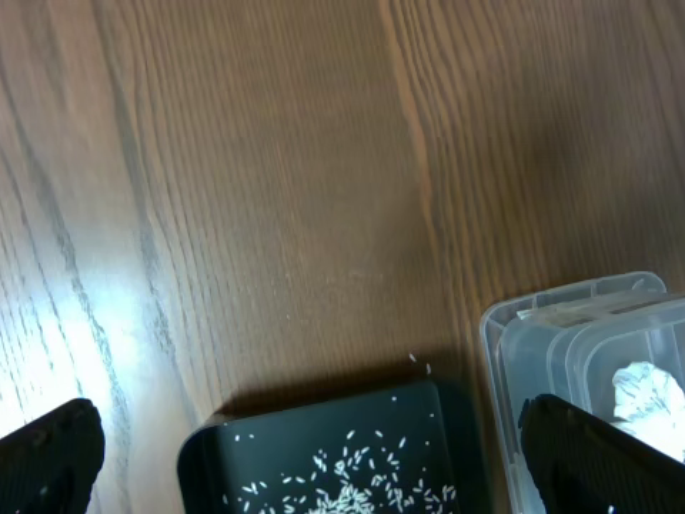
Query: Would you say the black tray at (421, 427) is less than 100 millimeters from the gripper's fingertips?
(A) No
(B) Yes
Result: A
